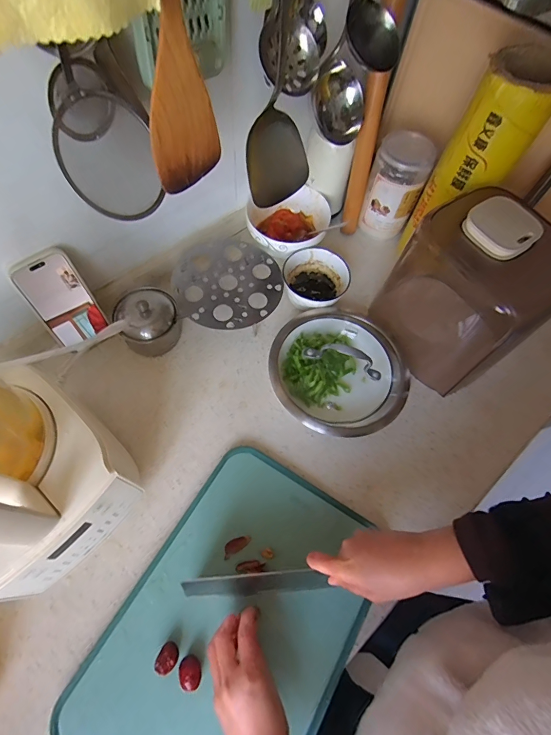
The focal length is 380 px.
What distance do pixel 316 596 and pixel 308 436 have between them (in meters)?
0.20

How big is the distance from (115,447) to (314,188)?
0.53m

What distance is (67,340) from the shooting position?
550 millimetres

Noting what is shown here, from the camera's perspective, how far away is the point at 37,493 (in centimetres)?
35.9

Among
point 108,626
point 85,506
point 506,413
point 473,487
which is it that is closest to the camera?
point 85,506

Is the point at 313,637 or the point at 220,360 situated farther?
the point at 220,360

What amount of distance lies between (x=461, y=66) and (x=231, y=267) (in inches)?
17.01

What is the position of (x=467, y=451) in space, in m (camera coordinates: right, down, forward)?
(0.278, 0.122, 0.561)

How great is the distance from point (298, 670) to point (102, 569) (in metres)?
0.25

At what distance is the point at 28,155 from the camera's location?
1.404ft

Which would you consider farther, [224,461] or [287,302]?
[287,302]

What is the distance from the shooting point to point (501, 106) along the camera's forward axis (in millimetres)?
444

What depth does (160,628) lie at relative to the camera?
427mm

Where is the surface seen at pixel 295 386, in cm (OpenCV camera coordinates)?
(2.9, 2.8, 56.2)

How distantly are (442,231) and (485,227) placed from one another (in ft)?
0.17

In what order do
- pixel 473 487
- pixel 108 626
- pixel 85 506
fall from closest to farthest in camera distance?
pixel 85 506 < pixel 108 626 < pixel 473 487

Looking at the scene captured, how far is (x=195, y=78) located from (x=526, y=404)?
623 mm

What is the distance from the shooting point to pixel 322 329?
601mm

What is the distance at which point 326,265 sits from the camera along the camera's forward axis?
0.65 metres

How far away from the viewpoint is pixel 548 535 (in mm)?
332

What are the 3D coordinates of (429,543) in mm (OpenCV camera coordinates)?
(148, 170, 373)

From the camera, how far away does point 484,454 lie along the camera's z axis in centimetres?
56.3

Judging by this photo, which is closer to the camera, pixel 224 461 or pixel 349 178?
pixel 224 461
